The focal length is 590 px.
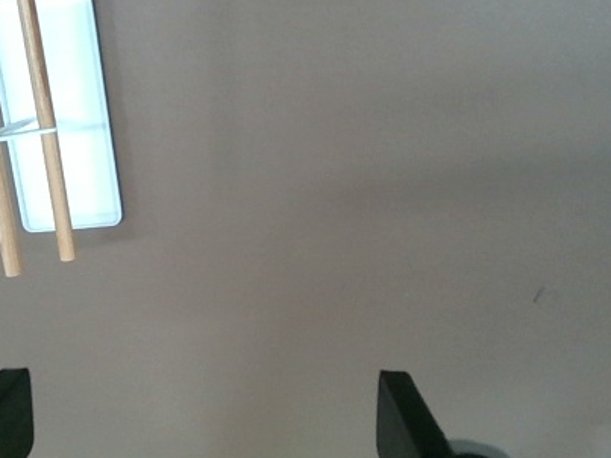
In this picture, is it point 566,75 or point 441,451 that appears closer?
point 441,451

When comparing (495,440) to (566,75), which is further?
(495,440)

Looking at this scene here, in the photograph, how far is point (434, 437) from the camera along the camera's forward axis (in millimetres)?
124

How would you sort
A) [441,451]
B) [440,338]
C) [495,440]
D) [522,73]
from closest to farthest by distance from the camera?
[441,451]
[522,73]
[440,338]
[495,440]

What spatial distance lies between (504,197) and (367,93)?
0.186m

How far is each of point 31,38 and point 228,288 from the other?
0.327m

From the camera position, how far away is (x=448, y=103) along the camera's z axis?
0.609 metres

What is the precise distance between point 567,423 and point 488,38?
0.457 meters

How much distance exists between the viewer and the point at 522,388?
0.719 meters

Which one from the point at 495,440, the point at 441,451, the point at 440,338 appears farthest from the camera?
the point at 495,440

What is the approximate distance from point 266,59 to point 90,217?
0.809ft

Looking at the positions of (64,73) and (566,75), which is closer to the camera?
(64,73)

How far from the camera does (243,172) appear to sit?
60.8 centimetres

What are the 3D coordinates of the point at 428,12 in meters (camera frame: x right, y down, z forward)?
(0.120, -0.213, 0.579)

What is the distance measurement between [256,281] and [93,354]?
0.672 ft

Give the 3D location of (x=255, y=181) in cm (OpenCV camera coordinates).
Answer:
(-5.3, -5.0, 61.3)

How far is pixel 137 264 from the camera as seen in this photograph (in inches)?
24.69

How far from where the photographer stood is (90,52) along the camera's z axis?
55.0 centimetres

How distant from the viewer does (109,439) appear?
0.689m

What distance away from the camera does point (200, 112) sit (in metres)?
0.585

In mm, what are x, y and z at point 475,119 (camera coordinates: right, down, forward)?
(173, -114, 616)

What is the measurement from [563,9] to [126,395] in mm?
620

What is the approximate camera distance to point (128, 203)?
606 mm
